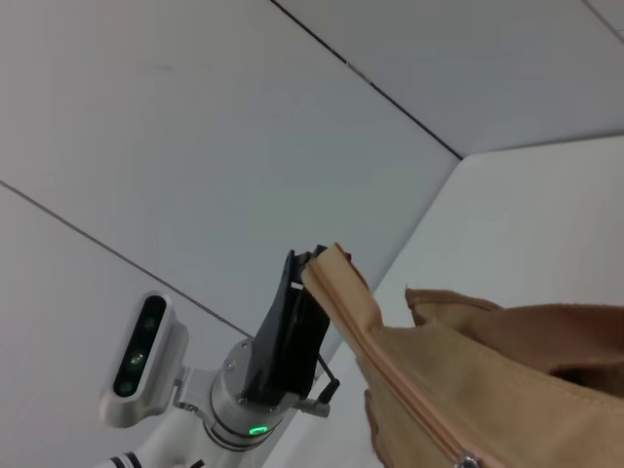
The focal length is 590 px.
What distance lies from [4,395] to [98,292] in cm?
17.4

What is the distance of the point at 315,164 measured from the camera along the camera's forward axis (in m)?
0.841

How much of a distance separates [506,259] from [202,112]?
435mm

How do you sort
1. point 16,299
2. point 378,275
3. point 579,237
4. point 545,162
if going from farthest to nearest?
1. point 378,275
2. point 16,299
3. point 545,162
4. point 579,237

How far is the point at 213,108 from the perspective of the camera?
31.38 inches

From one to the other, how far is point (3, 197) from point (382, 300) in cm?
50.8

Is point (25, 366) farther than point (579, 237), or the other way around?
point (25, 366)

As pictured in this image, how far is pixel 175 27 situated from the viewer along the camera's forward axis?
2.539 feet

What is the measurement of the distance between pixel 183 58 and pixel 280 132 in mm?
158

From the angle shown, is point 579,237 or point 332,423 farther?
point 332,423

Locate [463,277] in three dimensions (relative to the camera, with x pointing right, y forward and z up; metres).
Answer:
(0.168, 0.686, -0.049)

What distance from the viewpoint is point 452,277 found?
0.705 m

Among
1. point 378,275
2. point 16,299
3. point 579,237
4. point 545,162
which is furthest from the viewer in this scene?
point 378,275

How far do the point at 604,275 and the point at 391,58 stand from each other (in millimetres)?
388

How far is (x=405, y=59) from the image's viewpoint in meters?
0.736

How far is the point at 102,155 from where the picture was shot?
0.765 meters

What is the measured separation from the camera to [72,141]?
75.4 cm

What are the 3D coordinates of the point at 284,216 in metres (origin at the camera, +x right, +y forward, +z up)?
(-0.049, 0.836, 0.026)

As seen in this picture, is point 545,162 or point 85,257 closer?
point 545,162

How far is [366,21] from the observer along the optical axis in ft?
2.358

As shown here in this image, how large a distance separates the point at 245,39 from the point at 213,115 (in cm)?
11.1

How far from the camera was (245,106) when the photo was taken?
80.8cm

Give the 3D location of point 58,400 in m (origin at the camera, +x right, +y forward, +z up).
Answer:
(-0.343, 0.785, -0.217)
